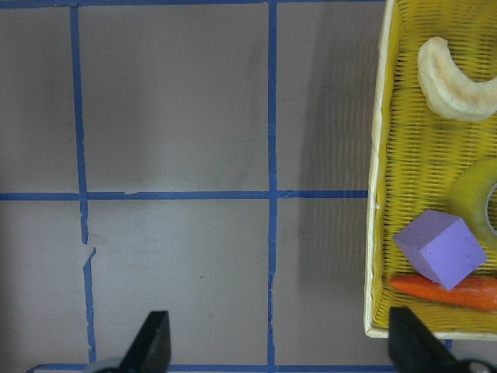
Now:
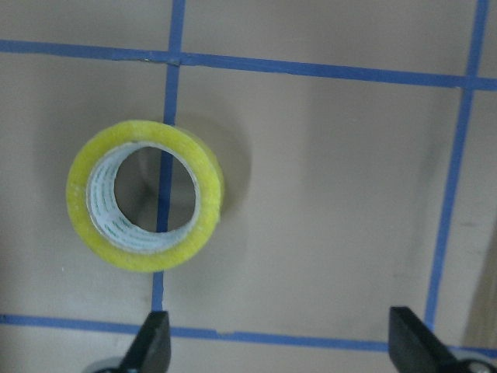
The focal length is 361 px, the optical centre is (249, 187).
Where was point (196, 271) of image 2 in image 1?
[106, 150]
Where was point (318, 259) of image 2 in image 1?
[188, 133]
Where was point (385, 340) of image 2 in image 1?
[244, 189]
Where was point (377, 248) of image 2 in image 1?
[227, 121]
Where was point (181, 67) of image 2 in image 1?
[79, 8]
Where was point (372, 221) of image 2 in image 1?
[221, 102]
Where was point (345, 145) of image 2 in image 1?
[195, 50]
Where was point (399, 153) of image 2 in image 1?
[233, 52]
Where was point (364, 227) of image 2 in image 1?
[216, 107]
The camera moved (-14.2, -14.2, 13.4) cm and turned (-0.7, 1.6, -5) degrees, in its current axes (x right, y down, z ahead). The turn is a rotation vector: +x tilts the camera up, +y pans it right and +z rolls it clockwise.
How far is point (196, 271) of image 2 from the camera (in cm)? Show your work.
Same point in image 1: (106, 150)
Lens distortion: small
Corrected for the turn = (106, 150) rotated by (0.7, -1.6, 5) degrees = (98, 132)
Parallax in y = 132 − 271 = -139 px
Pixels from centre = 132 − 187 = -55 px
Depth = (focal length × move down − pixels from centre × move ahead) / parallax = (361 × (-14.2) − (-55) × 13.4) / (-139) = (-5126.2 − (-737)) / (-139) = -4389.2 / (-139) = 31.6 cm
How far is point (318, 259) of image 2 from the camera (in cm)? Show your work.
Same point in image 1: (188, 133)
Lens distortion: small
Corrected for the turn = (188, 133) rotated by (0.7, -1.6, 5) degrees = (183, 123)
Parallax in y = 123 − 259 = -136 px
Pixels from centre = 123 − 187 = -64 px
Depth = (focal length × move down − pixels from centre × move ahead) / parallax = (361 × (-14.2) − (-64) × 13.4) / (-136) = (-5126.2 − (-857.6)) / (-136) = -4268.6 / (-136) = 31.4 cm
